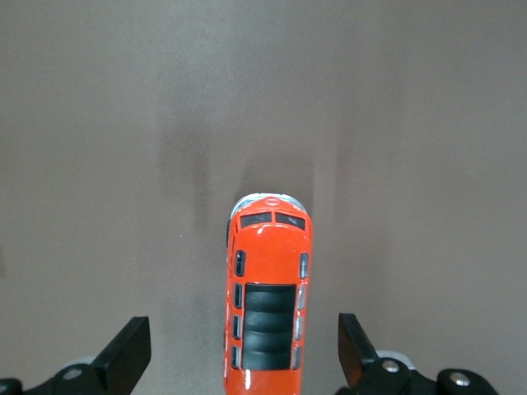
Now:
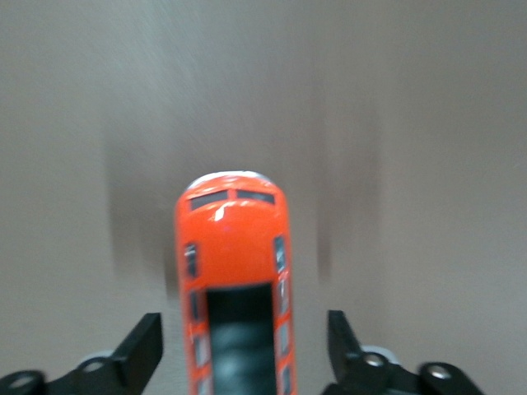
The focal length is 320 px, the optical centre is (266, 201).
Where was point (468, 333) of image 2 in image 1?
out of view
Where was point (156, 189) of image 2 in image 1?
out of view
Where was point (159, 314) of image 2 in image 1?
on the gripper
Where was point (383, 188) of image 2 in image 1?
out of view
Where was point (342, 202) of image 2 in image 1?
out of view
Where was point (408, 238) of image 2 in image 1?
out of view
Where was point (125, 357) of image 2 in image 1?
on the gripper
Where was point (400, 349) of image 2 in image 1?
out of view
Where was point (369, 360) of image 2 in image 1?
on the gripper
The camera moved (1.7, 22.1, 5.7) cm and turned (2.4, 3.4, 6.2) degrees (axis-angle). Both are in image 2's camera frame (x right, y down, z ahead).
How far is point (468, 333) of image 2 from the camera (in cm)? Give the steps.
Same point in image 1: out of view, so can't triangulate
Depth by eye ≈ 19.7 cm
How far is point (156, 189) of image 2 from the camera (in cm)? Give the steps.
Same point in image 1: out of view, so can't triangulate
Depth by eye ≈ 16.7 cm
